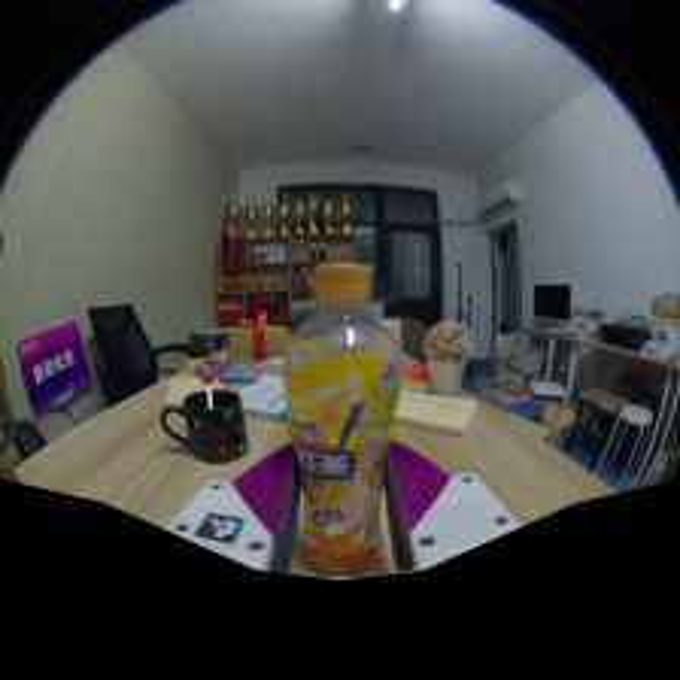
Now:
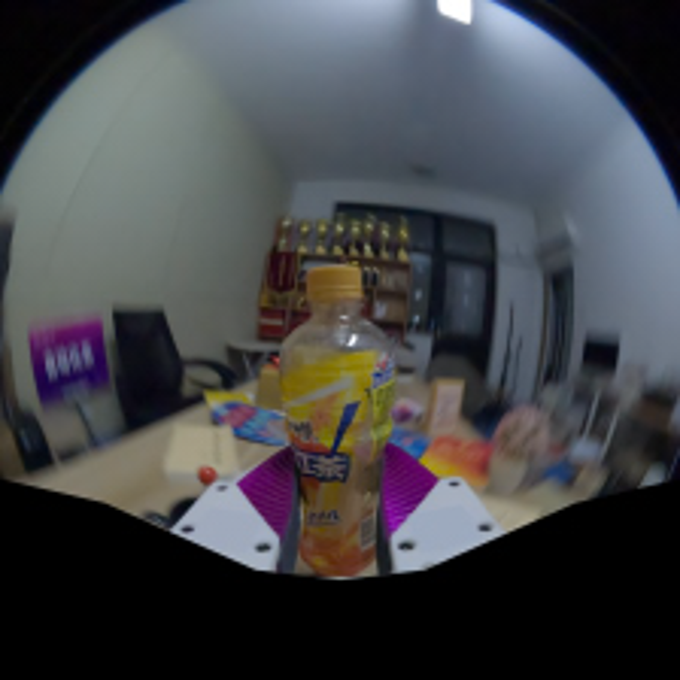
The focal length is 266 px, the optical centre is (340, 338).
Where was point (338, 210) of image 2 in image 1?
[282, 194]
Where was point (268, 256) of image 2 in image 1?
[219, 244]
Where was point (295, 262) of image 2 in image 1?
[245, 247]
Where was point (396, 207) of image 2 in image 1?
[337, 185]
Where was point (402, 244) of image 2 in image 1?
[345, 218]
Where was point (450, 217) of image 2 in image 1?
[391, 188]
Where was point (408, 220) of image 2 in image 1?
[350, 195]
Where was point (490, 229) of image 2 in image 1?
[431, 196]
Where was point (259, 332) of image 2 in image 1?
[218, 318]
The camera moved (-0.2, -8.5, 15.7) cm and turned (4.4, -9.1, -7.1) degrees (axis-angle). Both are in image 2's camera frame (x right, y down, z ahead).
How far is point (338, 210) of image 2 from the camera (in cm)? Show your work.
Match in image 1: (282, 194)
Lens distortion: too large to triangulate
Estimated depth: about 344.0 cm
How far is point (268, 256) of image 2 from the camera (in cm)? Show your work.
Match in image 1: (219, 244)
Lens distortion: too large to triangulate
Estimated depth: about 326.0 cm
